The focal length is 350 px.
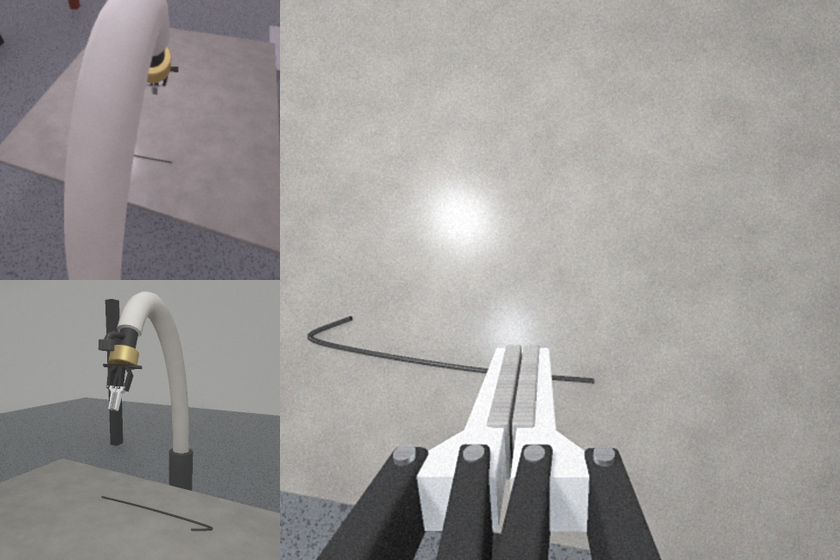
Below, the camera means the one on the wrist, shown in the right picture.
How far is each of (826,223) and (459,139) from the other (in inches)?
17.45

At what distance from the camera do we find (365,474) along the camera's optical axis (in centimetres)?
35.3

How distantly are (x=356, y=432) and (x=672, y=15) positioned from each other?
61.1 centimetres

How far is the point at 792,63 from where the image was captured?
1.464 ft

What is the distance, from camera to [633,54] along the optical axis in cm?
43.3

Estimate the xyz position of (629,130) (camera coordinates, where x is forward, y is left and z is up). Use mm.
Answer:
(420, -82, 179)

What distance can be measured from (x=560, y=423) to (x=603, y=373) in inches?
2.74

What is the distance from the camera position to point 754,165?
1.396ft

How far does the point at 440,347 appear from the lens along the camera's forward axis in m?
0.37

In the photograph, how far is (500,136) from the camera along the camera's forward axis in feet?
1.34

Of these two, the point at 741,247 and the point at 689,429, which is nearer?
the point at 689,429

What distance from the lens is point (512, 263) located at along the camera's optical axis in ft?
1.28

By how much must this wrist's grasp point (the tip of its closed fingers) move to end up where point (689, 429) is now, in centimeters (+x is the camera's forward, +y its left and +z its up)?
(25.4, -15.2, -13.0)

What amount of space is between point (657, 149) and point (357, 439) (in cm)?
46.2

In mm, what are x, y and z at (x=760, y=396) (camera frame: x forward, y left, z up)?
(392, -220, -127)

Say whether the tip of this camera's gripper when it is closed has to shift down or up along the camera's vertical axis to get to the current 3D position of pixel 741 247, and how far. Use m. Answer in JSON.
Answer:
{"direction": "up", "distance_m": 0.069}

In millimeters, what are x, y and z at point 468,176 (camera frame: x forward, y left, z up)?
(399, 107, 119)

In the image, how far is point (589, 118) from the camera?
1.372 feet

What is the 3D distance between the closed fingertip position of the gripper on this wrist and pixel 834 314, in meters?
0.43

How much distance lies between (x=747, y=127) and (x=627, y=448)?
0.40 metres

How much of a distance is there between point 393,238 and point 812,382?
19.42 inches

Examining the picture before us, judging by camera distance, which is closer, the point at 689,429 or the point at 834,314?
the point at 689,429

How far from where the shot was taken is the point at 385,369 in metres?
0.37
